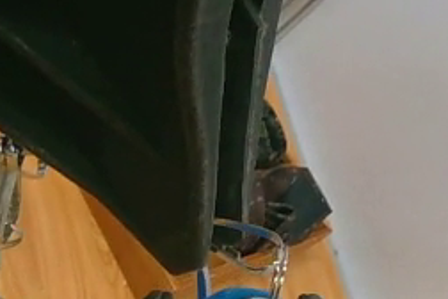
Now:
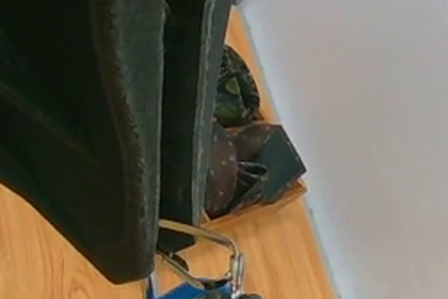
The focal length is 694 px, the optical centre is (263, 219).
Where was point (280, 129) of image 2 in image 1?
[306, 171]
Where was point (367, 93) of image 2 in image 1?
[391, 136]
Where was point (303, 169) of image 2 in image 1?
[328, 211]
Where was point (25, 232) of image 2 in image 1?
[61, 266]
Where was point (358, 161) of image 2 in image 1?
[383, 202]
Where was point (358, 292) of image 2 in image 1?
out of view
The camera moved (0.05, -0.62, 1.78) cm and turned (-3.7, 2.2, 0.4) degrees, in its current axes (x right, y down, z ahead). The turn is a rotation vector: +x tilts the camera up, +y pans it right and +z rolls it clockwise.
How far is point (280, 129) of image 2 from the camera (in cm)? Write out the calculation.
In image 1: (306, 171)
Lens distortion: small
With the camera's turn undone = (306, 171) rotated by (3.7, -2.2, -0.4) degrees = (279, 126)
Shift in y = 126 − 129 = -3 px, too small to triangulate
Depth ≈ 69.1 cm
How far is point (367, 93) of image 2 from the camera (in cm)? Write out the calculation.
In image 1: (391, 136)
Lens distortion: small
With the camera's turn undone = (391, 136) rotated by (3.7, -2.2, -0.4) degrees = (364, 90)
Shift in x = 364 − 367 = -3 px, too small to triangulate
Depth ≈ 81.1 cm
